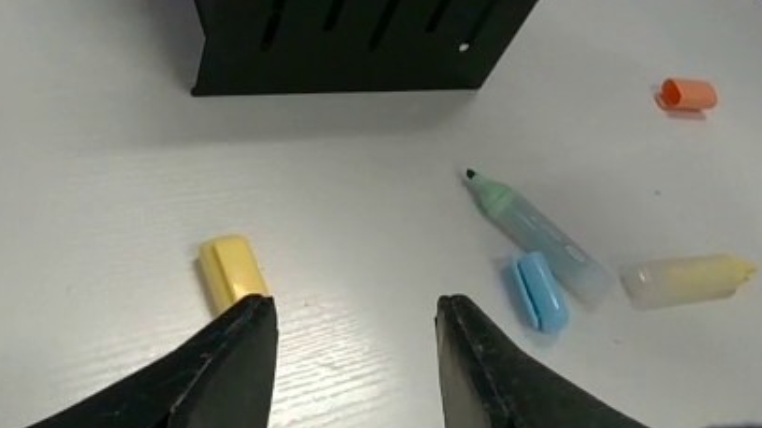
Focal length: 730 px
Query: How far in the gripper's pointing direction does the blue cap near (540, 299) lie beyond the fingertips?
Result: Around 126 millimeters
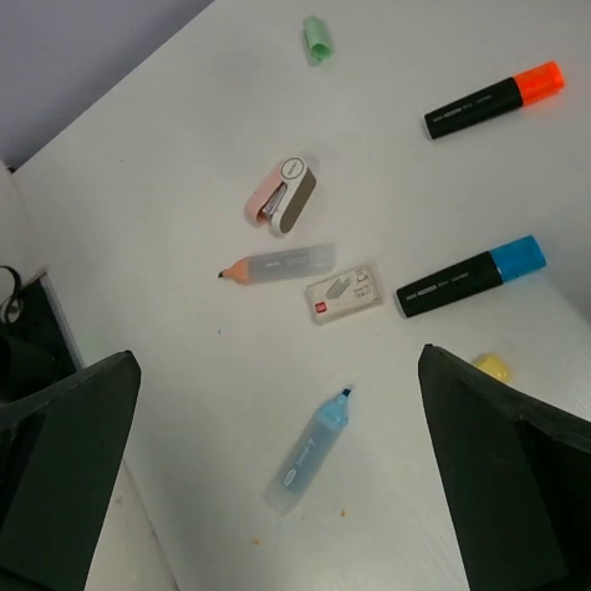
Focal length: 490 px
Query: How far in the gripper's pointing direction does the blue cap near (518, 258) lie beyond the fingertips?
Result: Around 159 millimeters
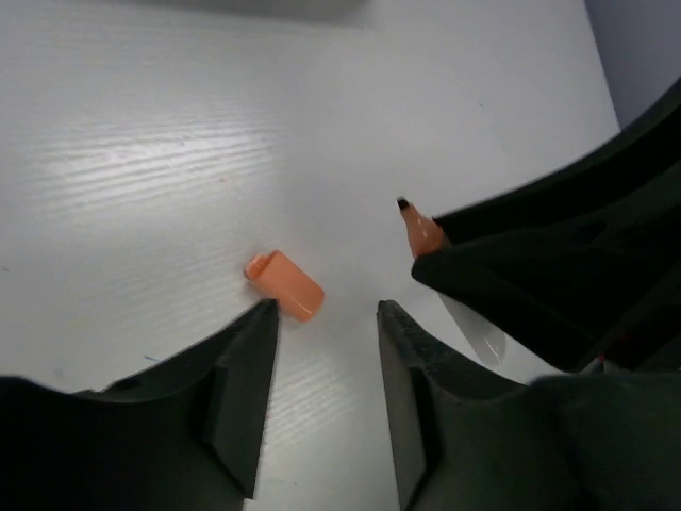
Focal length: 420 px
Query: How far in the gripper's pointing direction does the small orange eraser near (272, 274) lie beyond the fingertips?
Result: Around 54 millimeters
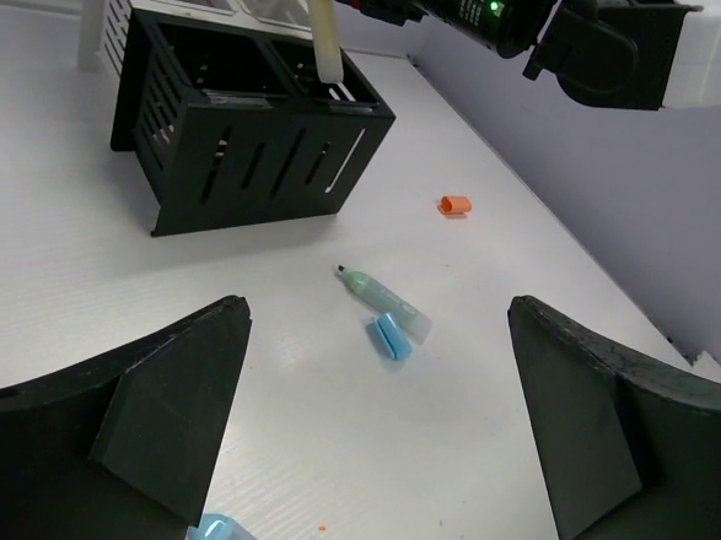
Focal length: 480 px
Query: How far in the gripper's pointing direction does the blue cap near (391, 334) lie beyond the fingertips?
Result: Around 122 millimeters
